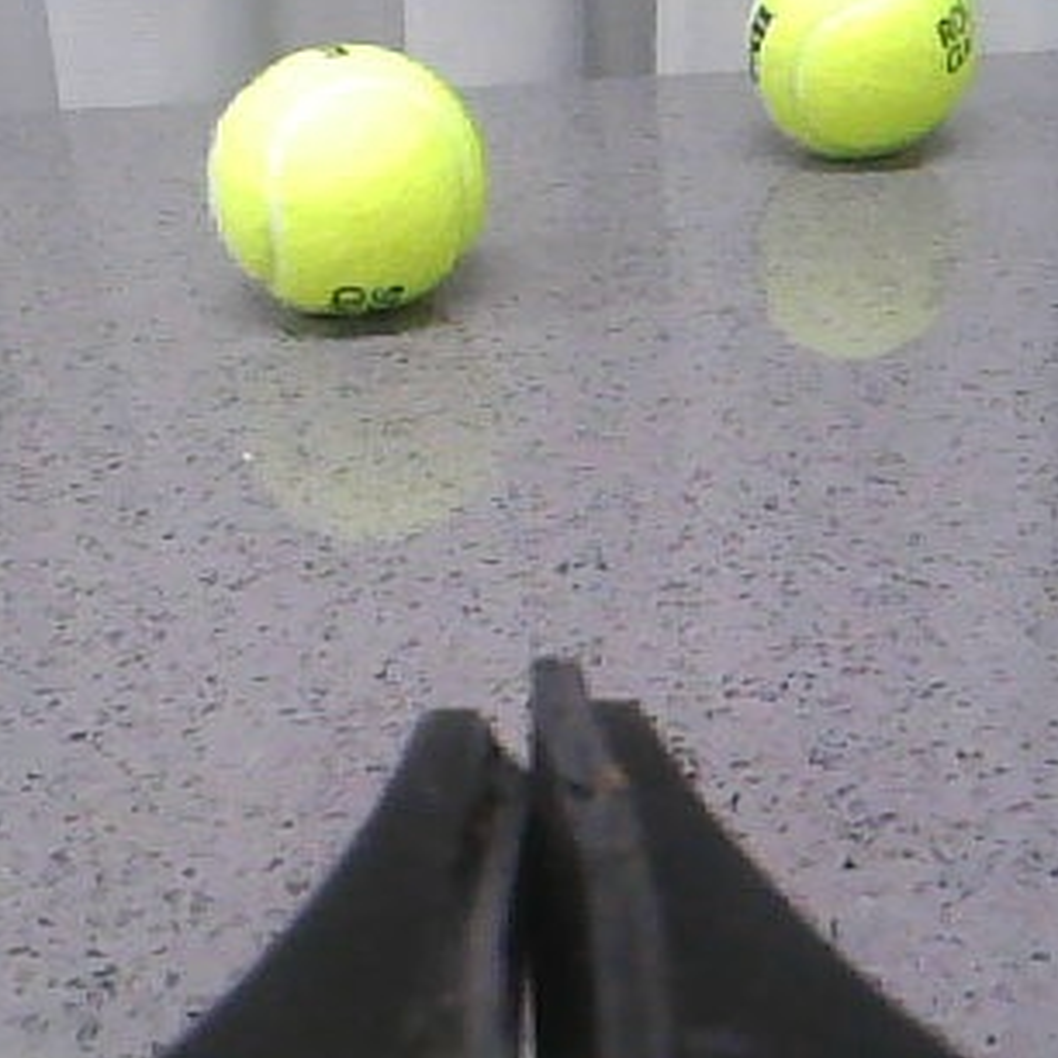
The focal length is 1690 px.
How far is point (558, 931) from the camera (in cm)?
10.5
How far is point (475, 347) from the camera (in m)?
0.42
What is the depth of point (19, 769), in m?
0.27
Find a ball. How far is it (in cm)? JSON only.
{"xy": [347, 171], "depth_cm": 41.5}
